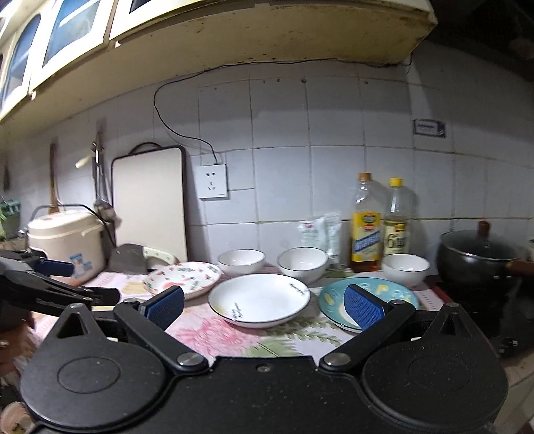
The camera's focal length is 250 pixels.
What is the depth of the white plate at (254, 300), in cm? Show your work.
Actual size: about 19.5 cm
Opposite edges: (208, 303), (309, 299)
Size in the image = sqrt((309 - 208)^2 + (303 - 299)^2) = 101 px
Distance from the camera = focal length * actual size / size in the image = 250 * 19.5 / 101 = 48.3 cm
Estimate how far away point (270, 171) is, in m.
0.652
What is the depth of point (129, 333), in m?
0.070
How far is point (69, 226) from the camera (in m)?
0.545
